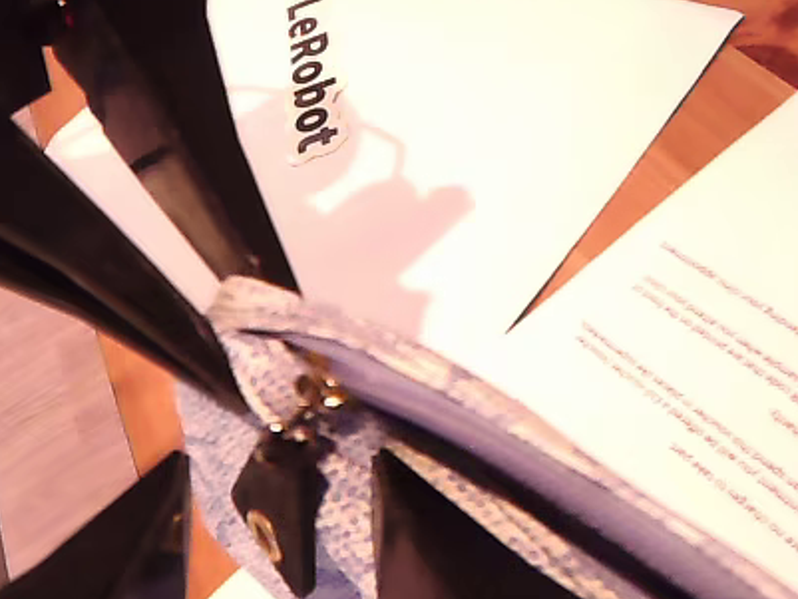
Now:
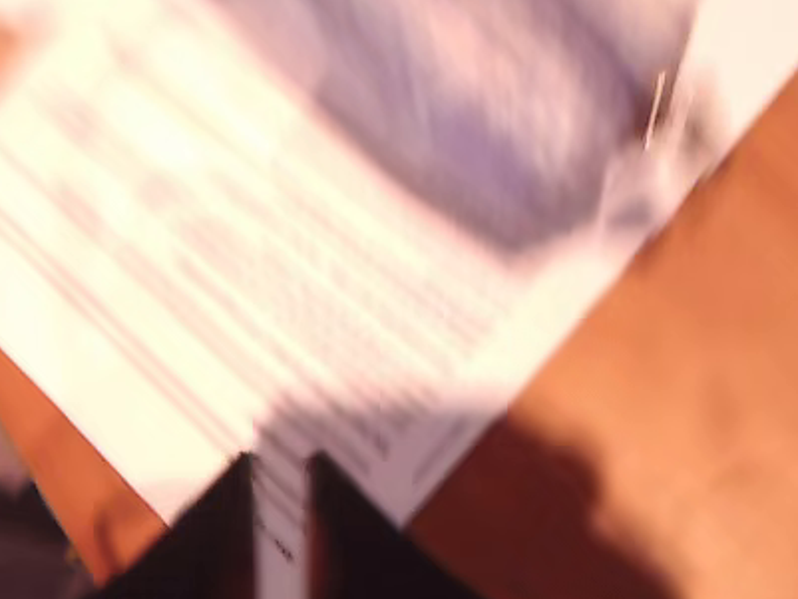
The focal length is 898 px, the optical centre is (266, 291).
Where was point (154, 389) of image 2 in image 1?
out of view
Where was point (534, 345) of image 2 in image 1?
out of view
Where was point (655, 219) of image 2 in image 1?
out of view
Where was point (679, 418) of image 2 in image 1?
out of view
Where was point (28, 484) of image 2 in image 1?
out of view
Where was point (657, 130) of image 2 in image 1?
out of view
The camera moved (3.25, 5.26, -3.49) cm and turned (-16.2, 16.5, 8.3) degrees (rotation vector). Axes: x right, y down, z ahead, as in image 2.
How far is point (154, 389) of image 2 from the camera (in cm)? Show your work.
Match in image 1: out of view, so can't triangulate
Depth: about 29.3 cm
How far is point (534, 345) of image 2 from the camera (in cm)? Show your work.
Match in image 1: out of view, so can't triangulate
Depth: about 26.6 cm
